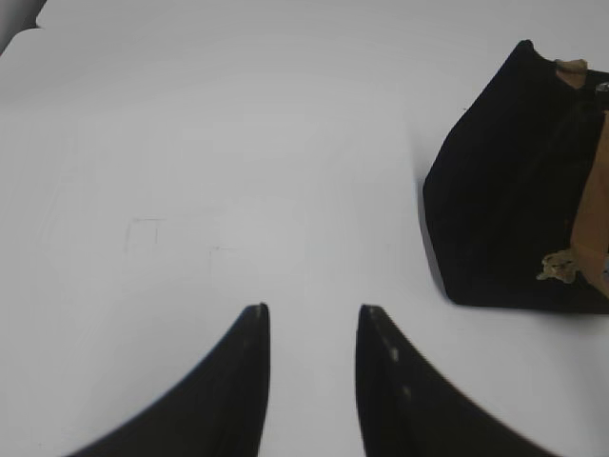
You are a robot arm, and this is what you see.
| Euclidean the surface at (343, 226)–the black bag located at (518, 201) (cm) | 17.5 |
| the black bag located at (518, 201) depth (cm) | 35.8 |
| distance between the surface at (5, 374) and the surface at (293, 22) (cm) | 59.4 |
